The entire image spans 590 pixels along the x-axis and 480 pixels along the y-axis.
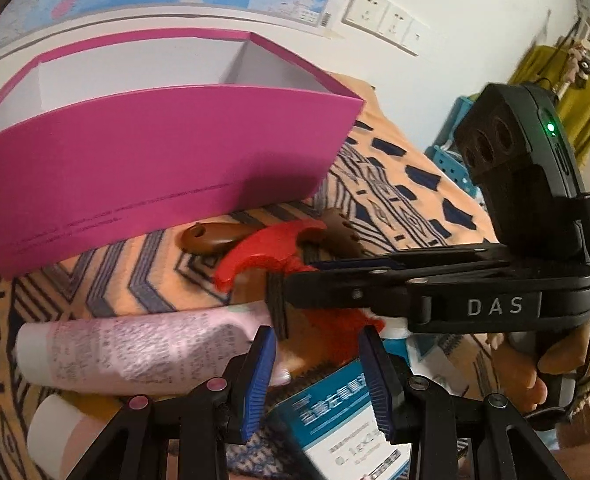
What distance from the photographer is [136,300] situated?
5.54 inches

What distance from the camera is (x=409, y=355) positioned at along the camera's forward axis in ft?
0.468

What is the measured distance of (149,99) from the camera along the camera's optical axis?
106 millimetres

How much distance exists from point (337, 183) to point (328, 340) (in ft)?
0.596

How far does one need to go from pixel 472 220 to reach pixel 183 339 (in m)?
0.392

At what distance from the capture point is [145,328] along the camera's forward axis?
0.111 metres

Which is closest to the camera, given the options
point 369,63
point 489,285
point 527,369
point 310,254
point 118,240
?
point 489,285

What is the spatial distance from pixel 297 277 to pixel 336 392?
0.061 meters

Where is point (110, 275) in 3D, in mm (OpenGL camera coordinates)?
(-121, -20, -145)

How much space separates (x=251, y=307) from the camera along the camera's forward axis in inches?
6.01

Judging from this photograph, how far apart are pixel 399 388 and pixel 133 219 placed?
0.177m

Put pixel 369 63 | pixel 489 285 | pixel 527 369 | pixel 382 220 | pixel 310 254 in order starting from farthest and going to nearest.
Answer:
pixel 369 63, pixel 382 220, pixel 310 254, pixel 527 369, pixel 489 285

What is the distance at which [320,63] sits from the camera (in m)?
0.429

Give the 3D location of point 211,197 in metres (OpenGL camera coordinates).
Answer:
(-0.060, 0.031, -0.187)

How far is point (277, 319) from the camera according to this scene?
16.1 centimetres

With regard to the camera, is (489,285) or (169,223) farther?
(169,223)

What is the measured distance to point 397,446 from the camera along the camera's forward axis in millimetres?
96

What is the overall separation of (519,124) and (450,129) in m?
0.934

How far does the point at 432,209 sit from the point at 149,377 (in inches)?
13.53

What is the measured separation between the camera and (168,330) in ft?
0.382

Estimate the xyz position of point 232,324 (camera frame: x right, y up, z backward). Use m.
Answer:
(-0.034, -0.044, -0.137)

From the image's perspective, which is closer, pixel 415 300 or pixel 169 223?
pixel 415 300
